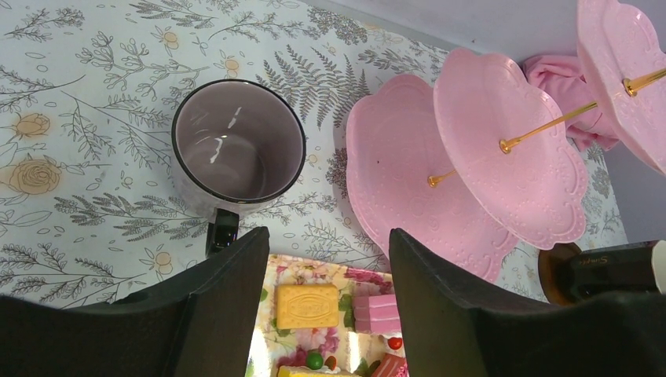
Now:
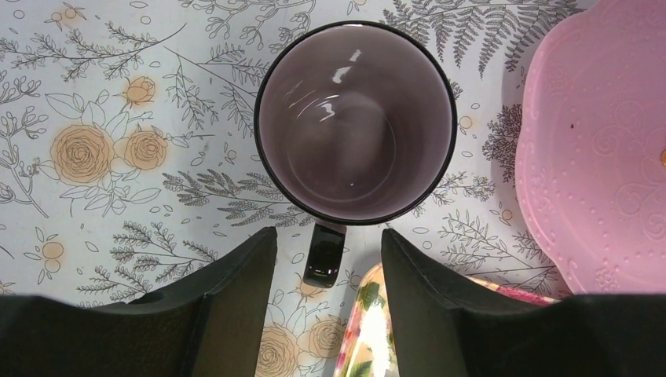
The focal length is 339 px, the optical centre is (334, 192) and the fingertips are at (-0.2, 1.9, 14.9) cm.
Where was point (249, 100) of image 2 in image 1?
[144, 138]
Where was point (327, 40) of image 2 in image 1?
[221, 90]
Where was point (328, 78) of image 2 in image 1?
[218, 121]
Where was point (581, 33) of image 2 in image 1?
[374, 106]
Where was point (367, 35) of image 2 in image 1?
[248, 90]
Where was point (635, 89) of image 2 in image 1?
[408, 141]
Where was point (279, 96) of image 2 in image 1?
[182, 131]
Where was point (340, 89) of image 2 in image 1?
[224, 132]
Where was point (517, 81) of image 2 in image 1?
[342, 133]
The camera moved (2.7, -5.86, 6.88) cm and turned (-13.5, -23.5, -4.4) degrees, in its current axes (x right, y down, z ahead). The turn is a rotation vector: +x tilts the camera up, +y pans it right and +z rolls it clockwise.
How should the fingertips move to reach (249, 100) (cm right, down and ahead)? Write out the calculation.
In image 1: (144, 138)
Lens distortion: small
Corrected for the turn = (144, 138) rotated by (13.5, 23.5, 4.4) degrees = (301, 54)
Parallax in x = 301 - 249 = 52 px
Pixels from centre = 301 - 334 = -33 px
Depth = (focal length * move right - pixels from centre * move ahead) / parallax = (339 * 2.7 - (-33) * 6.88) / 52 = (915.3 - (-227.04)) / 52 = 1142.34 / 52 = 22.0 cm
Right of the camera = (x - centre x) * depth / focal length = (249 - 334) * 22.0 / 339 = -5.5 cm
Down from the camera = (y - centre y) * depth / focal length = (100 - 192) * 22.0 / 339 = -6.0 cm
Offset = (right, down, depth) - fingertips = (-5.5, -6.0, 22.0) - (-0.2, 1.9, 14.9) = (-5.3, -7.9, 7.1) cm
If I closed now, would that point be between the fingertips? no
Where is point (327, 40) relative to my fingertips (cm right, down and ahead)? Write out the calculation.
In image 1: (221, 90)
Lens distortion: small
Corrected for the turn = (221, 90) rotated by (13.5, 23.5, 4.4) degrees = (372, -3)
Parallax in x = 372 - 327 = 45 px
Pixels from centre = 372 - 334 = 38 px
Depth = (focal length * move right - pixels from centre * move ahead) / parallax = (339 * 2.7 - 38 * 6.88) / 45 = (915.3 - 261.44) / 45 = 653.86 / 45 = 14.5 cm
Right of the camera = (x - centre x) * depth / focal length = (327 - 334) * 14.5 / 339 = -0.3 cm
Down from the camera = (y - centre y) * depth / focal length = (40 - 192) * 14.5 / 339 = -6.5 cm
Offset = (right, down, depth) - fingertips = (-0.3, -6.5, 14.5) - (-0.2, 1.9, 14.9) = (-0.1, -8.4, -0.4) cm
If I closed now, would that point be between the fingertips? no
